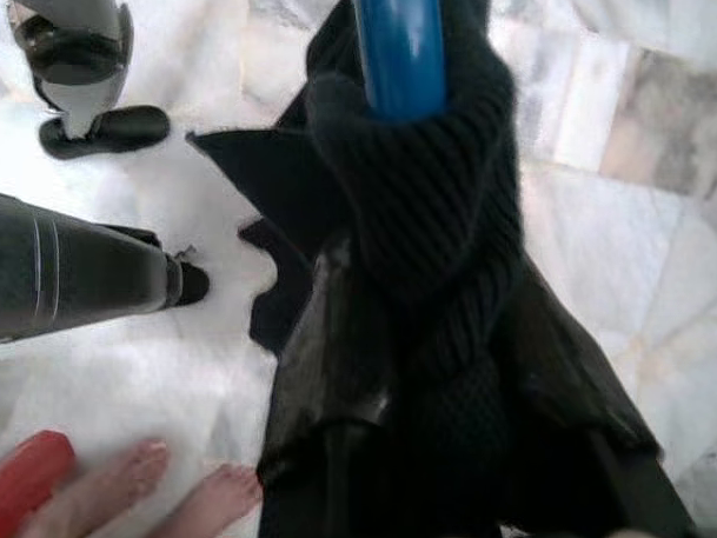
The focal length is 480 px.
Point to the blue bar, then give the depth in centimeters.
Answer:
(398, 50), 6.0 centimeters

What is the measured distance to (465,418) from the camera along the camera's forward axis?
5.7 centimetres

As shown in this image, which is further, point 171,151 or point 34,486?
point 171,151

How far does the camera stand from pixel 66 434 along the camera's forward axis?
28.50 inches

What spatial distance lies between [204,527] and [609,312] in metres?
0.841

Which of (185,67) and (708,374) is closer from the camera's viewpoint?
(185,67)

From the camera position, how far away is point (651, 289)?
3.252 ft

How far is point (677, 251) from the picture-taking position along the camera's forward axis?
3.314 ft

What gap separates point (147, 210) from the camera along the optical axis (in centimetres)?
75.8

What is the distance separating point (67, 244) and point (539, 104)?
3.007 feet

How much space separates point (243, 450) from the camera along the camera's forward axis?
2.590ft

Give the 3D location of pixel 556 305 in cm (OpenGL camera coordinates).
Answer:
(2.8, -0.5, -6.7)

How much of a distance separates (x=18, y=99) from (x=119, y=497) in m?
0.611

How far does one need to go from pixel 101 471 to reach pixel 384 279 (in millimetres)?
732

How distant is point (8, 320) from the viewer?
0.244 metres

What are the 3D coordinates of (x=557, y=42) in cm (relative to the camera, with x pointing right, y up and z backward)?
(40.6, 46.2, -97.2)

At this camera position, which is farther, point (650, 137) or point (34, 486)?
point (650, 137)

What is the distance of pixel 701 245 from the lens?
1.024 metres
